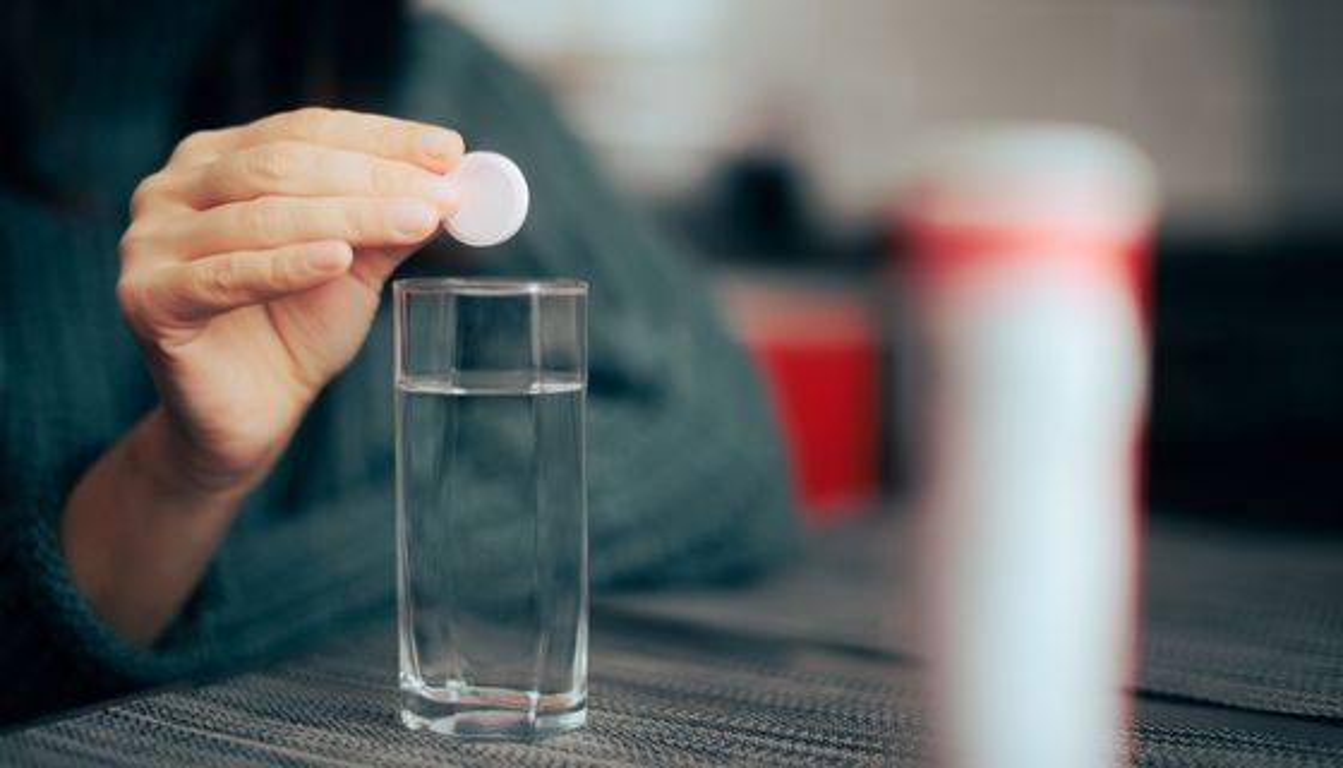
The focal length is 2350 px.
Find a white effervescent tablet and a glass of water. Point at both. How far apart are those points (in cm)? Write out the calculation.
White effervescent tablet: pixel (488, 200), depth ≈ 63.5 cm
Glass of water: pixel (490, 505), depth ≈ 60.7 cm
Difference across the image ≈ 8.1 cm
Depth difference = 63.5 - 60.7 = 2.8 cm
Total distance = √(difference across the image² + depth difference²) = √(8.1² + 2.8²) = 8.6 cm
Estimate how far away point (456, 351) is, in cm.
63.1
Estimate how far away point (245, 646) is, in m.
0.78
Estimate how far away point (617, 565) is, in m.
0.89
